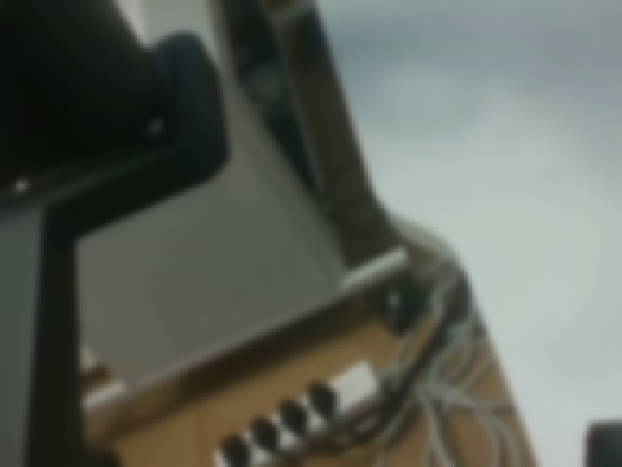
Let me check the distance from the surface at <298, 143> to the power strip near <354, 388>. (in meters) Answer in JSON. {"result_m": 0.41}
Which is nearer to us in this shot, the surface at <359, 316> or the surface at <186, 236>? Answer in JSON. {"result": "surface at <186, 236>"}
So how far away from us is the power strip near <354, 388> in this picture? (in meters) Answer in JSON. {"result_m": 1.34}
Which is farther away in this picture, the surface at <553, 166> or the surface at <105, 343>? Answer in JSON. {"result": "surface at <105, 343>"}
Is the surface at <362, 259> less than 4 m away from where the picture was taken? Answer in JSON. {"result": true}
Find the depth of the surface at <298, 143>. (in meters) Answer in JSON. {"result_m": 1.56}
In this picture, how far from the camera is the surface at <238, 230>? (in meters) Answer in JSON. {"result_m": 1.29}
